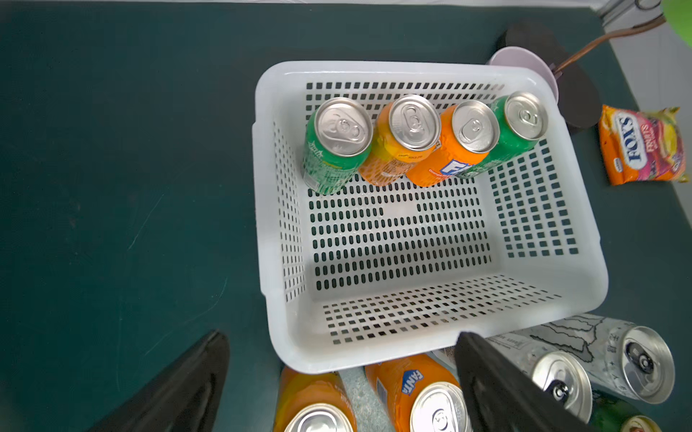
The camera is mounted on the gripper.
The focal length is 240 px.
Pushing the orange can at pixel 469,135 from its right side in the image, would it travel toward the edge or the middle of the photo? The middle.
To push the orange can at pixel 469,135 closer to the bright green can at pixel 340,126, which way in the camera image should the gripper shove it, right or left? Left.
